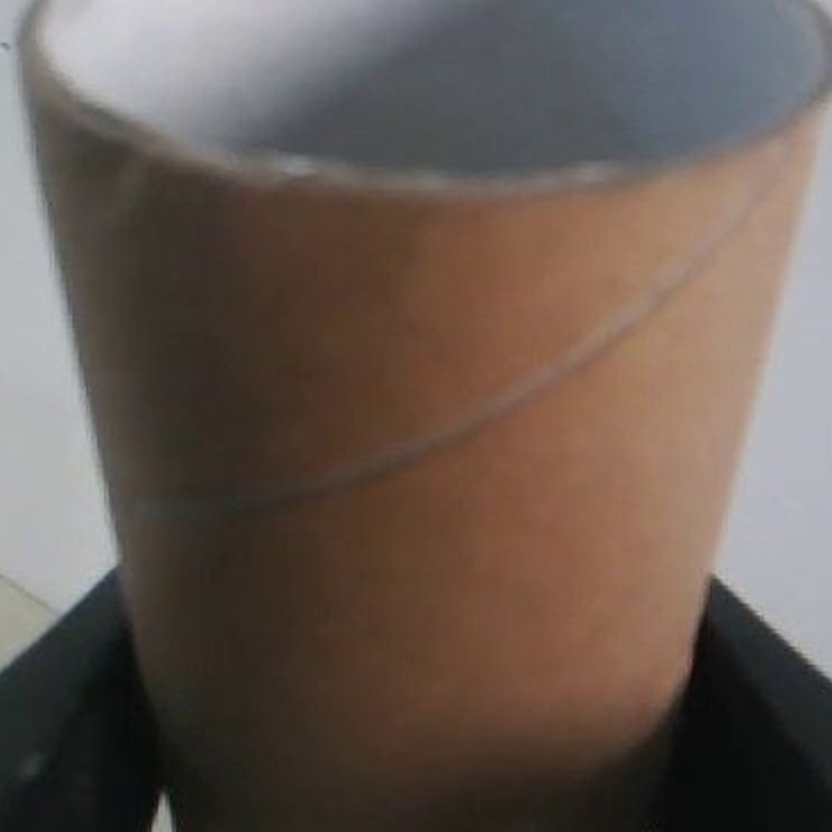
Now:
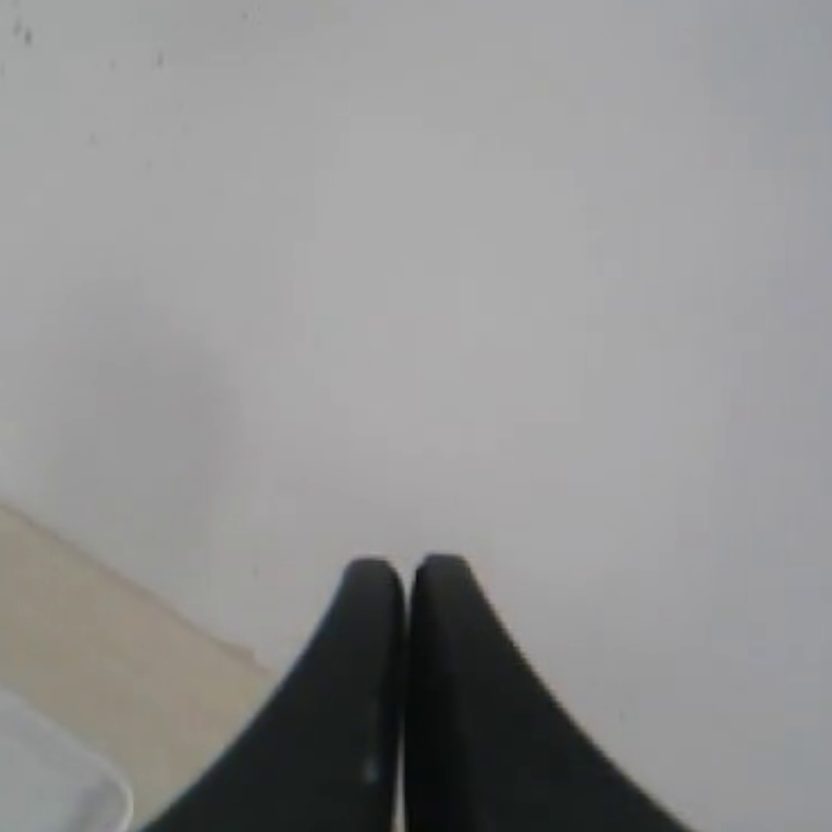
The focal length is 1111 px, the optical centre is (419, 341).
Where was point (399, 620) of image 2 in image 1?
on the gripper
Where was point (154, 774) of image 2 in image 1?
out of view
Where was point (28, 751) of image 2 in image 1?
out of view
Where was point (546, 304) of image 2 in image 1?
[824, 465]
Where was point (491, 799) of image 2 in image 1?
on the gripper
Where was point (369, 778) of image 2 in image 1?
on the gripper
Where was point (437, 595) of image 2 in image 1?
on the gripper
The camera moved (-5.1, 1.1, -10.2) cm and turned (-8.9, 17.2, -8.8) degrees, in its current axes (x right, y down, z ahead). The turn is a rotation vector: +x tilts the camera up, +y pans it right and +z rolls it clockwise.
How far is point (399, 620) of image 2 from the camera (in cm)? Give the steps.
Same point in image 1: it moves with the camera, so can't triangulate
Estimated depth ≈ 10.0 cm
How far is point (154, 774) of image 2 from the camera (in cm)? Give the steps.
Same point in image 1: out of view, so can't triangulate
Estimated depth ≈ 67.6 cm
